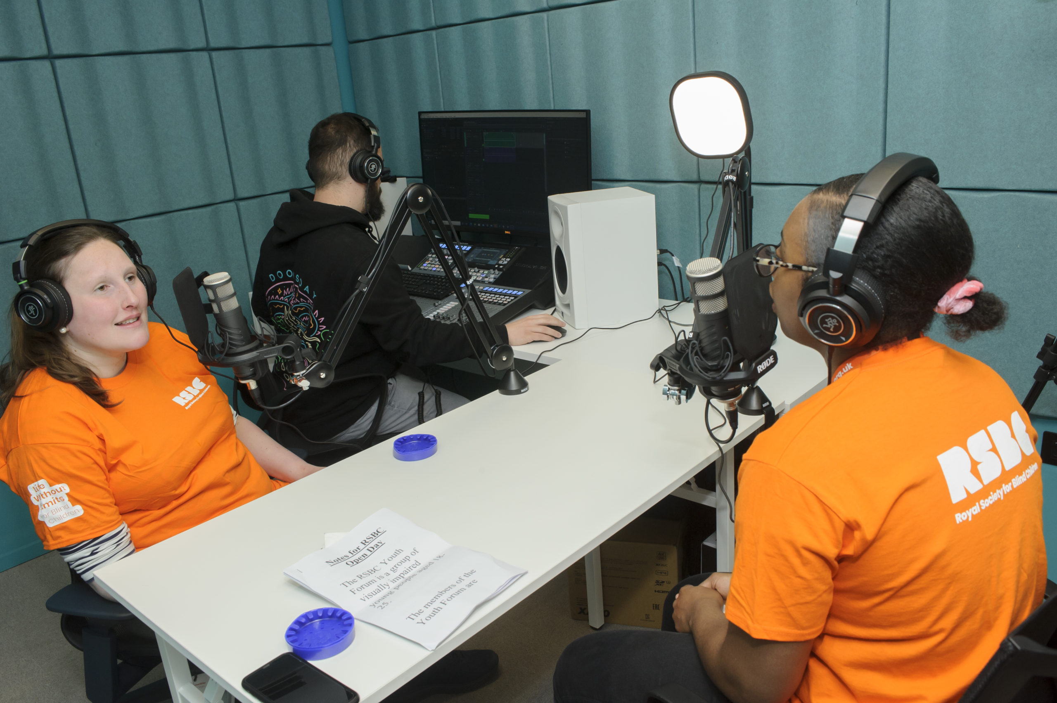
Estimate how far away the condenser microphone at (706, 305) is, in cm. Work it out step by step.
Opposite edges: (702, 258), (716, 364)
True size across the view ≈ 17.4 cm
Size in the image = sqrt((716 - 702)^2 + (364 - 258)^2) = 107 px
Focal length ≈ 740 px
Distance from the camera = focal length * true size / size in the image = 740 * 17.4 / 107 = 120.3 cm
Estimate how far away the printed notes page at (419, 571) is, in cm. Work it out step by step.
Opposite edges: (285, 572), (525, 572)
True size across the view ≈ 36.6 cm
Size in the image = 525 - 285 = 240 px
Distance from the camera = focal length * true size / size in the image = 740 * 36.6 / 240 = 112.8 cm
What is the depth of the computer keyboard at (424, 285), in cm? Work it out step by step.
Opposite edges: (403, 282), (452, 290)
True size across the view ≈ 17.1 cm
Size in the image = sqrt((452 - 403)^2 + (290 - 282)^2) = 50 px
Distance from the camera = focal length * true size / size in the image = 740 * 17.1 / 50 = 253.1 cm
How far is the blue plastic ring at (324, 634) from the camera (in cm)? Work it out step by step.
Opposite edges: (285, 634), (354, 634)
True size across the view ≈ 9.5 cm
Size in the image = 354 - 285 = 69 px
Distance from the camera = focal length * true size / size in the image = 740 * 9.5 / 69 = 101.9 cm
